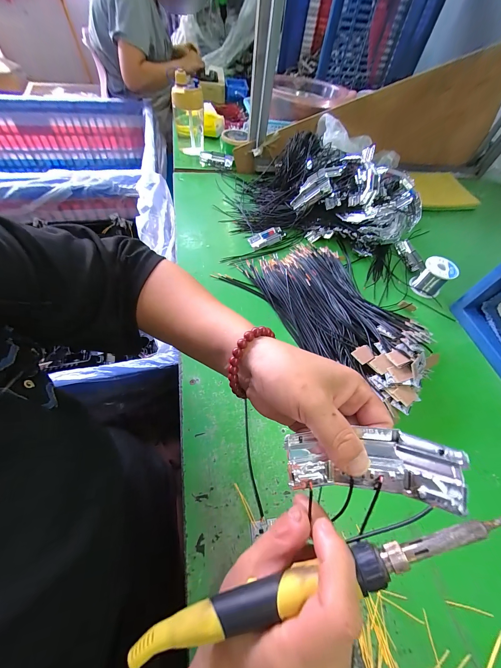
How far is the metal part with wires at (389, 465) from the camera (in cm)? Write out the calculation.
Opposite edges: (285, 449), (464, 477)
Physical size ≈ 11.3 cm
Apparent size = √((464 - 285)² + (477 - 449)²) = 181 px
Focal length ≈ 260 px
Depth = focal length · physical size / apparent size = 260 · 11.3 / 181 = 16.2 cm
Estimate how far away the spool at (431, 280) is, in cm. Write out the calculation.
Opposite edges: (450, 260), (416, 294)
Physical size ≈ 10.1 cm
Apparent size = √((450 - 416)² + (294 - 260)²) = 48 px
Depth = focal length · physical size / apparent size = 260 · 10.1 / 48 = 54.7 cm
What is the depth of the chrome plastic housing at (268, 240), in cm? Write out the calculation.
Opposite edges: (250, 246), (284, 233)
Physical size ≈ 8.5 cm
Apparent size = √((284 - 250)² + (246 - 233)²) = 36 px
Depth = focal length · physical size / apparent size = 260 · 8.5 / 36 = 61.4 cm
